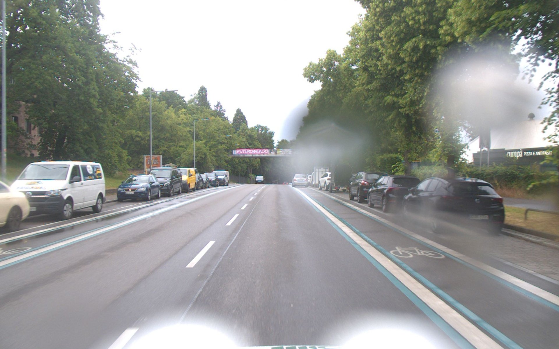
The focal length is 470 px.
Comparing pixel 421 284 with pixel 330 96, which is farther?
pixel 330 96

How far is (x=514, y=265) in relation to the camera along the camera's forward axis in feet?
26.1

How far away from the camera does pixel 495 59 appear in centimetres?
1865

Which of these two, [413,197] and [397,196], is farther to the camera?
[397,196]

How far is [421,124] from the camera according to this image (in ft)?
89.7

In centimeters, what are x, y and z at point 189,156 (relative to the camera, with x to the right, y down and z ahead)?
(-1498, -228, 7459)

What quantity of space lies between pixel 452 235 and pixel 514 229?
2.03 m

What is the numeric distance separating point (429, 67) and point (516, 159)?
8.63m

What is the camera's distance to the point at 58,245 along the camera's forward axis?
10262mm

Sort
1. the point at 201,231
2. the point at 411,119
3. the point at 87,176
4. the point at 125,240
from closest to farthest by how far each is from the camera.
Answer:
the point at 125,240 → the point at 201,231 → the point at 87,176 → the point at 411,119

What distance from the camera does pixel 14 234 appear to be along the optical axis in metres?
12.4

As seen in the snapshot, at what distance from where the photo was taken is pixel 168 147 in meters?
79.4

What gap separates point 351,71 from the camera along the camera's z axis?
36658 millimetres

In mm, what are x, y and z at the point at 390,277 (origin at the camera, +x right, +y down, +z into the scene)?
(1565, 1477, 6912)

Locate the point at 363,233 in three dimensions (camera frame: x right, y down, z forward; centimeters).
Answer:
(201, 149, 1191)

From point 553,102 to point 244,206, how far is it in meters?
12.5

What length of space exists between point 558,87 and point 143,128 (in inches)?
2934

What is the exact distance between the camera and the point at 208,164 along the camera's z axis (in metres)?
76.0

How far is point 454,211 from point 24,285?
9759 mm

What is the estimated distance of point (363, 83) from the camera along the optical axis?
29143mm

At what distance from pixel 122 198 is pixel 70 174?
10386 millimetres

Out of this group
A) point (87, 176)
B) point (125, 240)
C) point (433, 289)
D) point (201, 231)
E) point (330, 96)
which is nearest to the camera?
point (433, 289)
